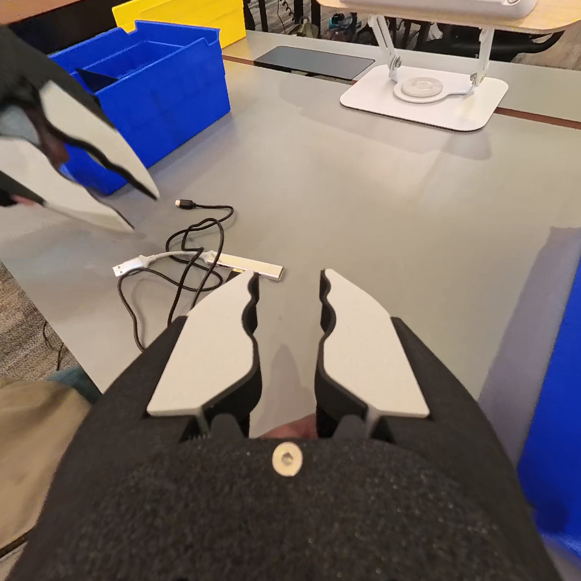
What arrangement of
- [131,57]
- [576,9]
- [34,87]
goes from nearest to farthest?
[34,87] < [576,9] < [131,57]

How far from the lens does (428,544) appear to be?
3.9cm

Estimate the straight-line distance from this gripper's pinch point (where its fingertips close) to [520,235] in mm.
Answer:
258

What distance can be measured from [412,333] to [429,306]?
155mm

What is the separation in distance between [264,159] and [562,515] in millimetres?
416

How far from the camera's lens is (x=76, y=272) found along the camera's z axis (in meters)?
0.281

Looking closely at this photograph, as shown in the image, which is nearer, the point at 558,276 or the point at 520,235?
the point at 558,276

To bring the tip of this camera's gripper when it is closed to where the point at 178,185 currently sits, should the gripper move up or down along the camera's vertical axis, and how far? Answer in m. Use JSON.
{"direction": "up", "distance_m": 0.140}

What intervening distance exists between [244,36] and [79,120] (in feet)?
2.322

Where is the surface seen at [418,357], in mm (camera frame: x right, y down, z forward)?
(40, 21, 76)

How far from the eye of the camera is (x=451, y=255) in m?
0.242

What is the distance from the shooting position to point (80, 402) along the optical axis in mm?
303

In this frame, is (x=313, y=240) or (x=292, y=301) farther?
(x=313, y=240)

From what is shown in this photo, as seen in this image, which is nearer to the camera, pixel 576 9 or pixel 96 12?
pixel 576 9

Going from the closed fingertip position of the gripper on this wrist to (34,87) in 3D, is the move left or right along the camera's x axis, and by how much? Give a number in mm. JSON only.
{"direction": "left", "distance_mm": 175}

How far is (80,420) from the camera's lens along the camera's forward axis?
277 mm

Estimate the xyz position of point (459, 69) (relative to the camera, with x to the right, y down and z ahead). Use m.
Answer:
(0.300, -0.393, 0.433)

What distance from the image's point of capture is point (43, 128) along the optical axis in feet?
0.622

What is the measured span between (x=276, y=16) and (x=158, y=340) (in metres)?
4.154

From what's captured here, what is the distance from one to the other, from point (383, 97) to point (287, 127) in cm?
16.8

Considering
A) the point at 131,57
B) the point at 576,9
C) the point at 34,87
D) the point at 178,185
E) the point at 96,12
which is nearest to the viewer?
the point at 34,87

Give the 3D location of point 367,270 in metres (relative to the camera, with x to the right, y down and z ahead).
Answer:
(0.077, -0.020, 0.243)

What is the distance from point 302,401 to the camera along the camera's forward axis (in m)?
0.189

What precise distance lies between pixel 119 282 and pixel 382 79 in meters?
0.536

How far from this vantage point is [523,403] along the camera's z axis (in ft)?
0.569

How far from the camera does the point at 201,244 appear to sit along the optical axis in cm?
28.4

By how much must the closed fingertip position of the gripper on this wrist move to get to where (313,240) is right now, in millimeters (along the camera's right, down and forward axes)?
(27, -46, 127)
